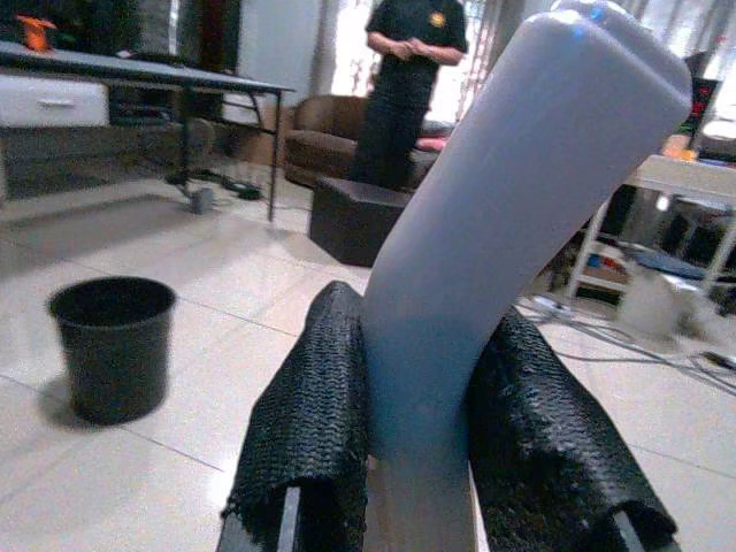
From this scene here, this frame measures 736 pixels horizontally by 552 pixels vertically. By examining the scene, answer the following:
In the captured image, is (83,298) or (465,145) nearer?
(465,145)

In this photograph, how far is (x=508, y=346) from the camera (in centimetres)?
7.4

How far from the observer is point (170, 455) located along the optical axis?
885mm

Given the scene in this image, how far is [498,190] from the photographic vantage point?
6.5 cm

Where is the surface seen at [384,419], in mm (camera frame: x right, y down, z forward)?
(3, 24, 77)

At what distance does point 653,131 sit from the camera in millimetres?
64

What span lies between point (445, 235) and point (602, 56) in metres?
0.031

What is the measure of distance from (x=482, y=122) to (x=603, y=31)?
0.061 feet

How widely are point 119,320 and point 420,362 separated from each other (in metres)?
1.125

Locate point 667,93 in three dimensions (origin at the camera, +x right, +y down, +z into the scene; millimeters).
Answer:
(41, -24, 62)

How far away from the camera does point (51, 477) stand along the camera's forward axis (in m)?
0.809

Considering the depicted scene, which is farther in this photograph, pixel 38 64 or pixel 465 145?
pixel 38 64

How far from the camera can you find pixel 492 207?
66 millimetres

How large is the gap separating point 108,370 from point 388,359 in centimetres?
95.8

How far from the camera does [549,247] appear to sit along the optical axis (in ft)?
0.225

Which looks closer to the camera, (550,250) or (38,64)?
(550,250)

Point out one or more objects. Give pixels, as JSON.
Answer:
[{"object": "person", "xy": [415, 69]}]

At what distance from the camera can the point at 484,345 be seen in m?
0.073
